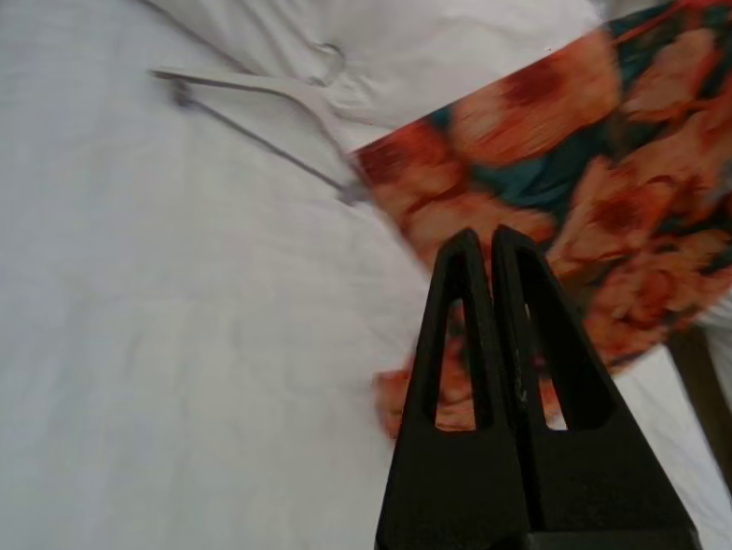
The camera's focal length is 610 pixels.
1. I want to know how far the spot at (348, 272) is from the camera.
about 0.951 metres
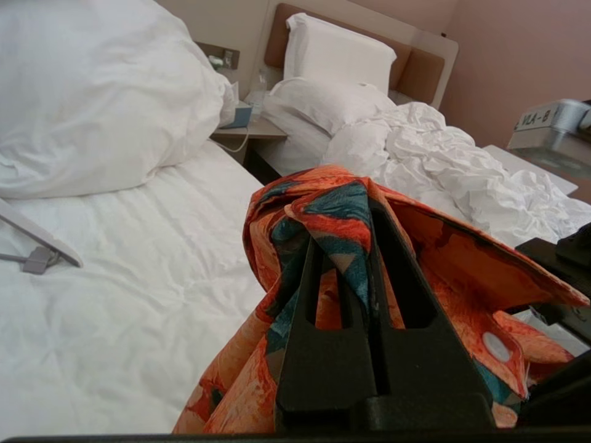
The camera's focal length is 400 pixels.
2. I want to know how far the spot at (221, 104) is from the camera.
about 1.165 metres
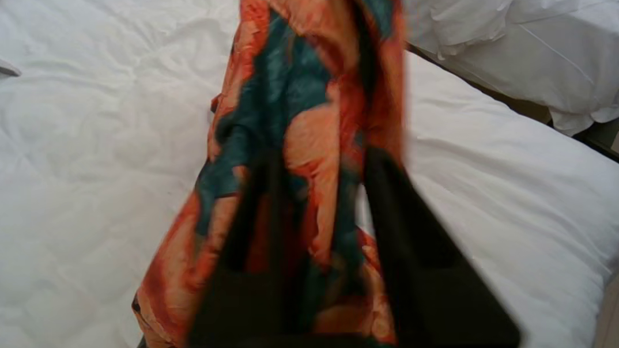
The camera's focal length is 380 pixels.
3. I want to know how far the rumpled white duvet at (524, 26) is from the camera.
about 0.953 metres
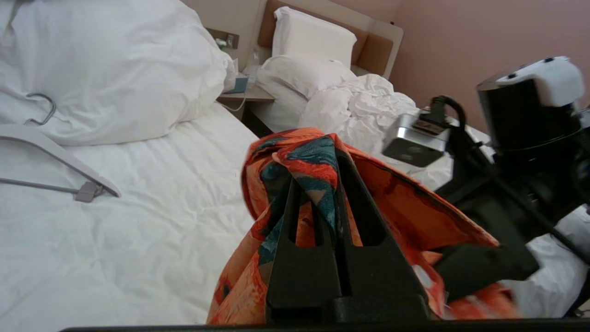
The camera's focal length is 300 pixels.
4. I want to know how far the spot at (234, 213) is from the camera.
about 0.693 metres
